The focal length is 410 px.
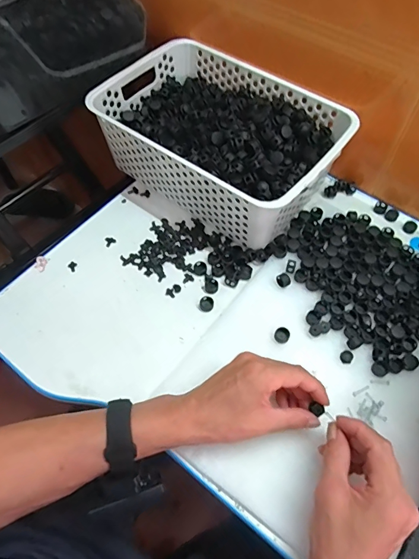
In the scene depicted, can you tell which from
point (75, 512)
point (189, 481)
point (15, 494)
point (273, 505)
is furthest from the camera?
point (189, 481)

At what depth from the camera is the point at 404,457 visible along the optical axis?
400 mm

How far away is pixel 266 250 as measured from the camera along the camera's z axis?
0.530m

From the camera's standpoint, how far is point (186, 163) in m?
0.477

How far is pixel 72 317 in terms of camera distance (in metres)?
0.493

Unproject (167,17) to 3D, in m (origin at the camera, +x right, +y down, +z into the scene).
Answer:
(-0.063, -0.388, 0.603)

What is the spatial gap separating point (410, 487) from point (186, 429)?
22.2 centimetres

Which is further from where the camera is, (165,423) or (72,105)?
(72,105)

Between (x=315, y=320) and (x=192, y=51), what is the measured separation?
0.438 m

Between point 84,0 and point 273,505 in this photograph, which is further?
point 84,0

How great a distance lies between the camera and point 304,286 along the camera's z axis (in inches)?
19.74

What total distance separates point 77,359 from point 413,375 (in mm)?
373

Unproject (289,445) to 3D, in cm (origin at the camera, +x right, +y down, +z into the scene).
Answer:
(8.1, 17.0, 41.6)

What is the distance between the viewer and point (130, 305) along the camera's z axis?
1.657 ft

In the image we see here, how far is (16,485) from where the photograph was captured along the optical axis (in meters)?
0.329

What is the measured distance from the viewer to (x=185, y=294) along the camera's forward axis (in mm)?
508

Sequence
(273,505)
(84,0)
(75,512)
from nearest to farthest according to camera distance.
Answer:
(273,505), (75,512), (84,0)

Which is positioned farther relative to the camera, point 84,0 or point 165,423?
point 84,0

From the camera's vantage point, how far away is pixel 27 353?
0.466 meters

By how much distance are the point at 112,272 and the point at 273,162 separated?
9.57 inches

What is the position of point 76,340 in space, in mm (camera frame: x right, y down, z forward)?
(-155, 72, 477)

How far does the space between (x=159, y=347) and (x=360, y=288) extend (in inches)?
9.86

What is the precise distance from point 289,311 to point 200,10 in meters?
0.462
